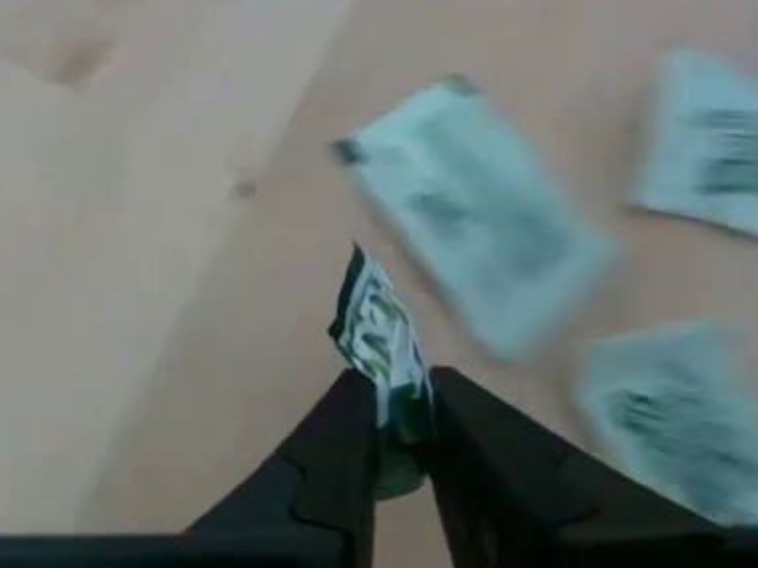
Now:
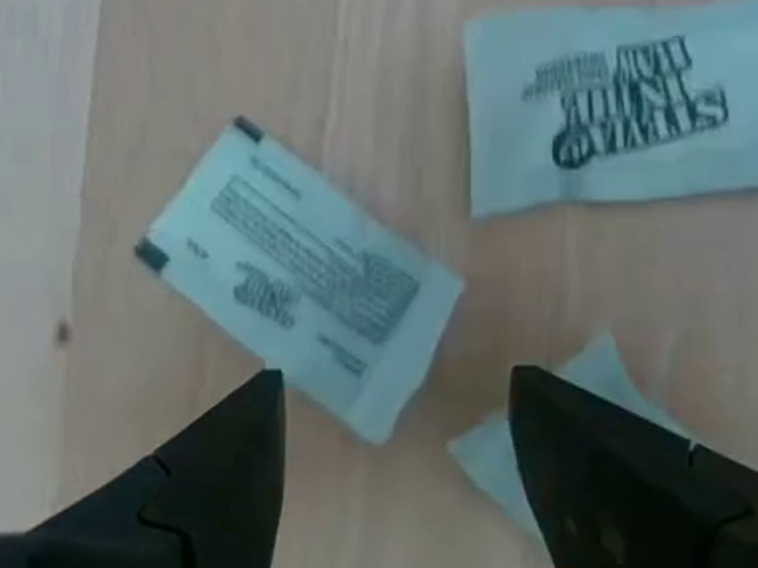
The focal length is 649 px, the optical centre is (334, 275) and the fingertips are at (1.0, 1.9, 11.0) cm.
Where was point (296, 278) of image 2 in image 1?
[473, 203]
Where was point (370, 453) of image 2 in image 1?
[491, 367]
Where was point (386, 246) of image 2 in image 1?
[554, 206]
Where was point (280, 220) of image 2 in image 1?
[471, 156]
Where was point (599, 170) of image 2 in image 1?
[742, 200]
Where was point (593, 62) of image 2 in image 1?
out of view
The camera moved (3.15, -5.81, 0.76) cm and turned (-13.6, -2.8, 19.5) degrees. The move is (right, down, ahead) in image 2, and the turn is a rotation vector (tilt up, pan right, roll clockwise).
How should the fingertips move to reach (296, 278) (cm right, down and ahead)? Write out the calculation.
Same point in image 1: (473, 203)
Lens distortion: small
Without the rotation = (473, 203) rotated by (13.6, 2.8, -19.5) degrees = (454, -12)
Disparity in y = -12 - 278 = -290 px
Pixels from centre = -12 - 275 = -287 px
Depth = (focal length × move down - pixels from centre × move ahead) / disparity = (649 × (-5.81) - (-287) × 0.76) / (-290) = (-3770.69 - (-218.12)) / (-290) = -3552.57 / (-290) = 12.3 cm
Right of the camera = (x - centre x) × depth / focal length = (296 - 334) × 12.3 / 649 = -0.7 cm
Down from the camera = (y - centre y) × depth / focal length = (278 - 275) × 12.3 / 649 = 0.1 cm
Offset = (right, down, depth) - fingertips = (-0.7, 0.1, 12.3) - (1.0, 1.9, 11.0) = (-1.7, -1.8, 1.3) cm
Would the fingertips close on that exact spot? no
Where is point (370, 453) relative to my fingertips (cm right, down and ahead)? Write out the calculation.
Same point in image 1: (491, 367)
Lens distortion: small
Without the rotation = (491, 367) rotated by (13.6, 2.8, -19.5) degrees = (521, 151)
Disparity in y = 151 - 453 = -302 px
Pixels from centre = 151 - 275 = -124 px
Depth = (focal length × move down - pixels from centre × move ahead) / disparity = (649 × (-5.81) - (-124) × 0.76) / (-302) = (-3770.69 - (-94.24)) / (-302) = -3676.45 / (-302) = 12.2 cm
Right of the camera = (x - centre x) × depth / focal length = (370 - 334) × 12.2 / 649 = 0.7 cm
Down from the camera = (y - centre y) × depth / focal length = (453 - 275) × 12.2 / 649 = 3.3 cm
Offset = (right, down, depth) - fingertips = (0.7, 3.3, 12.2) - (1.0, 1.9, 11.0) = (-0.3, 1.4, 1.2) cm
Would the fingertips close on that exact spot? maybe
